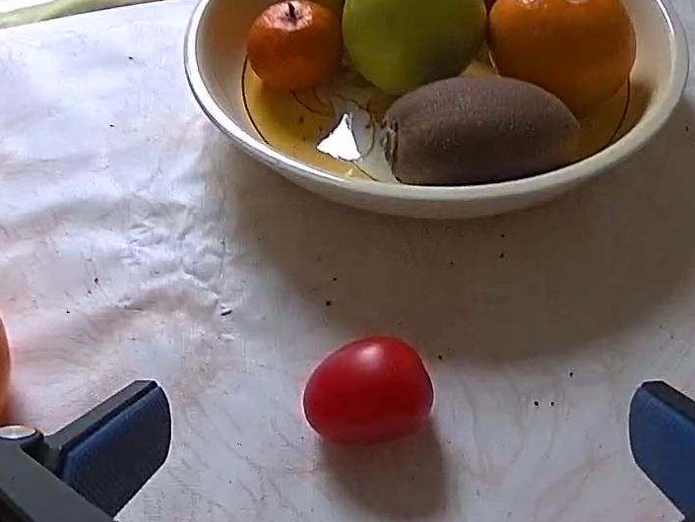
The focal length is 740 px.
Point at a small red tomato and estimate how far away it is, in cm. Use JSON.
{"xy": [368, 390], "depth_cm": 19.5}
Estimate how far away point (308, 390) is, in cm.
20.3
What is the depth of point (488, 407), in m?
0.21
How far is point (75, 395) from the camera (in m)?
0.22
